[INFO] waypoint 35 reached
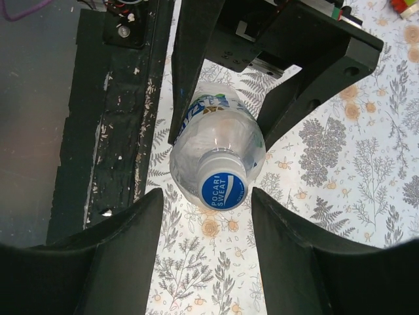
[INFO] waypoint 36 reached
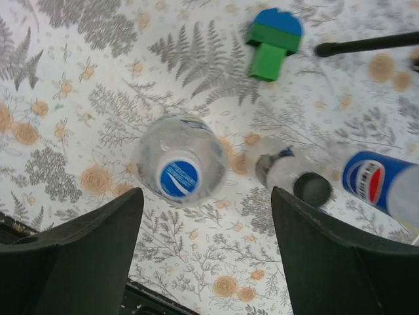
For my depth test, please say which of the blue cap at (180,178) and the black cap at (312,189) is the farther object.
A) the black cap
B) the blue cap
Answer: A
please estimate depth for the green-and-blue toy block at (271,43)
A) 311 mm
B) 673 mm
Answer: A
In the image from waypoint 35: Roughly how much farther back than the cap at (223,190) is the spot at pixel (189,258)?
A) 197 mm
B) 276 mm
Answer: B
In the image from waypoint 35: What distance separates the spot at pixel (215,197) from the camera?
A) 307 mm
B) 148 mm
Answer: B
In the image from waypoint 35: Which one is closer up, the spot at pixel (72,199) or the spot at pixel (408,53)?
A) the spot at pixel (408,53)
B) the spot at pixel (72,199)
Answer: B
